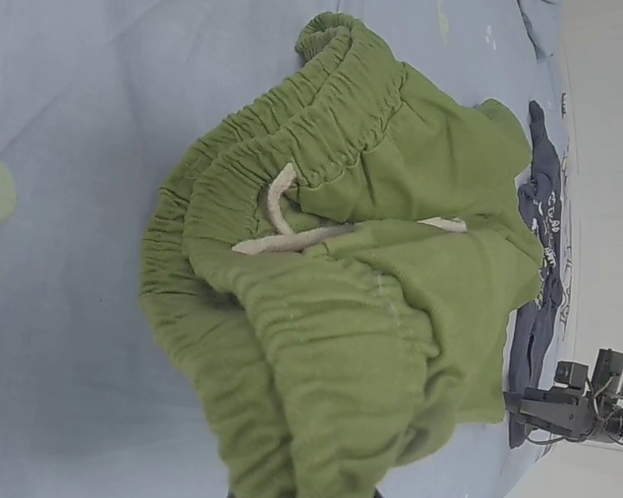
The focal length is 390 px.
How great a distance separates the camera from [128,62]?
0.131m

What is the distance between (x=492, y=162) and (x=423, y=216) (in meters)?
0.053

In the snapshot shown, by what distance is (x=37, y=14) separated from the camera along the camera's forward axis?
10.4 centimetres

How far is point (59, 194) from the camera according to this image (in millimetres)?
114

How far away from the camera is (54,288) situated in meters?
0.112

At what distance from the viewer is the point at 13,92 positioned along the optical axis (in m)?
0.101

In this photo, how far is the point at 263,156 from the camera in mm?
126

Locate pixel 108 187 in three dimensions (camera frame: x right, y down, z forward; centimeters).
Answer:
(-7.2, -2.3, 12.7)

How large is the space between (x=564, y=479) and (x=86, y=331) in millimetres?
1031

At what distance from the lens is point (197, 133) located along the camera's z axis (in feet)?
0.506

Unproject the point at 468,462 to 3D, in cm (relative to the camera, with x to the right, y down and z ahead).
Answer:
(18.8, 25.0, 39.9)

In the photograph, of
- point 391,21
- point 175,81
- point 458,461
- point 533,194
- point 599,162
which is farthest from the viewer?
point 599,162

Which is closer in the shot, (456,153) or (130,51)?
(130,51)

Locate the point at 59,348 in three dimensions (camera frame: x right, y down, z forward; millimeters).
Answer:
(-84, 32, 112)

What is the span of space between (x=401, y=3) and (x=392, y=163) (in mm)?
234

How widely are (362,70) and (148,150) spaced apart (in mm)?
86

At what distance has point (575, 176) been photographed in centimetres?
99.6

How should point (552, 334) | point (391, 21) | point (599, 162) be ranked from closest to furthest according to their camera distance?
1. point (391, 21)
2. point (552, 334)
3. point (599, 162)

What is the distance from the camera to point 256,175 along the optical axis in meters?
0.126

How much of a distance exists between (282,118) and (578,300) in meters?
1.091

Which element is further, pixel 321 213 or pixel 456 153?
pixel 456 153

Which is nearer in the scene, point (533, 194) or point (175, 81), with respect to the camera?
point (175, 81)

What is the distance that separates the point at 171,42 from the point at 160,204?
7.2 cm
